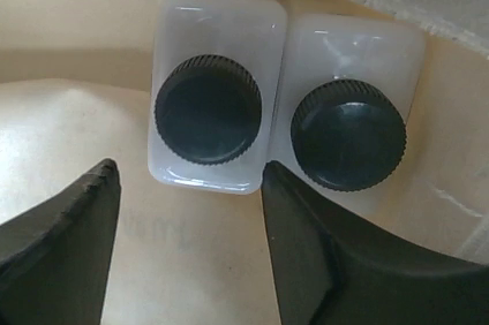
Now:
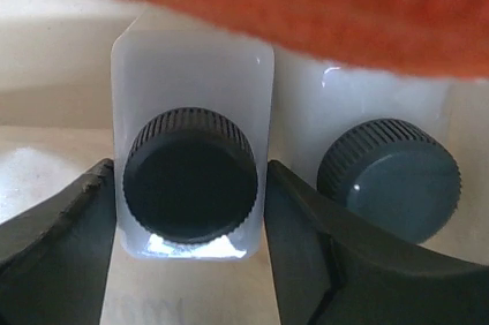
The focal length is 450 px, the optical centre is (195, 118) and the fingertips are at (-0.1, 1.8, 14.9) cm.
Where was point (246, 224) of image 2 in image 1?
[248, 157]
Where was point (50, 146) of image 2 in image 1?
[96, 92]
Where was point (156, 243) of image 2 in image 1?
[175, 162]
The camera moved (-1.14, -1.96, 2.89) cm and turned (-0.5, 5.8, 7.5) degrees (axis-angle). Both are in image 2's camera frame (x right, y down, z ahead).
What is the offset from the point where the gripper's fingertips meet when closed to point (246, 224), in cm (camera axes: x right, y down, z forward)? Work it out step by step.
In image 1: (248, 157)
Lens distortion: small
Without the rotation = (248, 157) rotated by (0.5, -5.8, -7.5) degrees = (207, 149)
Parallax in y = 149 - 224 = -75 px
Pixels from centre = 149 - 118 = 31 px
Depth = (focal length * move down - pixels from centre * move ahead) / parallax = (450 * (-1.96) - 31 * 2.89) / (-75) = (-882 - 89.59) / (-75) = -971.59 / (-75) = 13.0 cm
Right of the camera = (x - centre x) * depth / focal length = (246 - 195) * 13.0 / 450 = 1.5 cm
Down from the camera = (y - centre y) * depth / focal length = (224 - 118) * 13.0 / 450 = 3.1 cm
From the fingertips = (right, down, depth) - fingertips = (1.5, 3.1, 13.0) - (-0.1, 1.8, 14.9) = (1.6, 1.3, -1.9) cm
Between the fingers? yes
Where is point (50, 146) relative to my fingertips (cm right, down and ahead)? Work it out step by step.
In image 1: (96, 92)
Lens distortion: small
Without the rotation = (96, 92) rotated by (0.5, -5.8, -7.5) degrees = (44, 104)
Parallax in y = 104 - 146 = -42 px
Pixels from centre = 104 - 118 = -14 px
Depth = (focal length * move down - pixels from centre * move ahead) / parallax = (450 * (-1.96) - (-14) * 2.89) / (-42) = (-882 - (-40.46)) / (-42) = -841.54 / (-42) = 20.0 cm
Right of the camera = (x - centre x) * depth / focal length = (50 - 195) * 20.0 / 450 = -6.4 cm
Down from the camera = (y - centre y) * depth / focal length = (146 - 118) * 20.0 / 450 = 1.2 cm
From the fingertips = (right, down, depth) - fingertips = (-6.4, 1.2, 20.0) - (-0.1, 1.8, 14.9) = (-6.3, -0.6, 5.1) cm
Between the fingers? no
